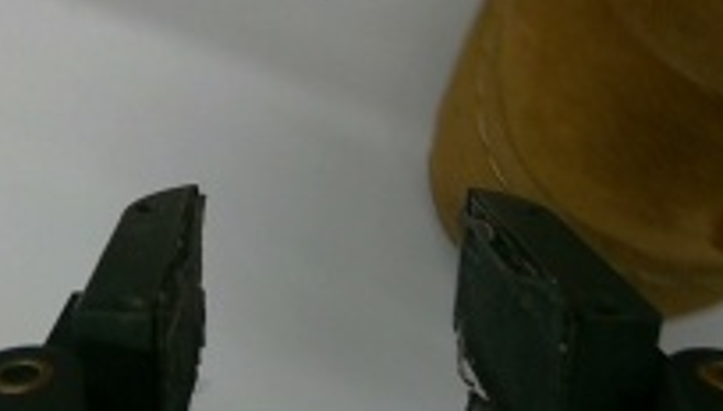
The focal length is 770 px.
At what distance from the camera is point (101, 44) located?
218 millimetres

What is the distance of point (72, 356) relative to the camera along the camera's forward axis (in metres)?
0.070

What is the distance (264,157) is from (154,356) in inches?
5.74

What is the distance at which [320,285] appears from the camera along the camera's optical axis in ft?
0.692

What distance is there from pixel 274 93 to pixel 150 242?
13.7 cm

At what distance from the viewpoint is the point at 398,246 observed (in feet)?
0.697

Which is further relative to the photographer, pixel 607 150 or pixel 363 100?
pixel 363 100

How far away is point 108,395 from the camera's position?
7.2 cm

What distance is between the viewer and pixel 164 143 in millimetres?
215

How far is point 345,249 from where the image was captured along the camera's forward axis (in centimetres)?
21.2

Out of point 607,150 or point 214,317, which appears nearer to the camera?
point 607,150

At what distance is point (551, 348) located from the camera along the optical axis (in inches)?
3.11

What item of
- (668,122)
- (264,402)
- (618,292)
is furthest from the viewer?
(264,402)

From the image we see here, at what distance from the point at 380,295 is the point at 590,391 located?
136 millimetres

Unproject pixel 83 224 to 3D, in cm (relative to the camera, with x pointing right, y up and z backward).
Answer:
(-7.9, -0.6, -21.2)

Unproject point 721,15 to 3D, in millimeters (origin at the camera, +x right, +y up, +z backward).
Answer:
(41, 22, -93)

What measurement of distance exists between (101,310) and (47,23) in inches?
6.88

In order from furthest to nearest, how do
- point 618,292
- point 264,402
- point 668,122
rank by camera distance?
point 264,402
point 668,122
point 618,292

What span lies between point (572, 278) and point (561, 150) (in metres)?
0.064

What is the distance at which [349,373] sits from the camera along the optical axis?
20.8cm

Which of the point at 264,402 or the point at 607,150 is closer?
the point at 607,150

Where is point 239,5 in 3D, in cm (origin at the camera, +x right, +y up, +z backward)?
(-3.6, 5.8, -22.1)
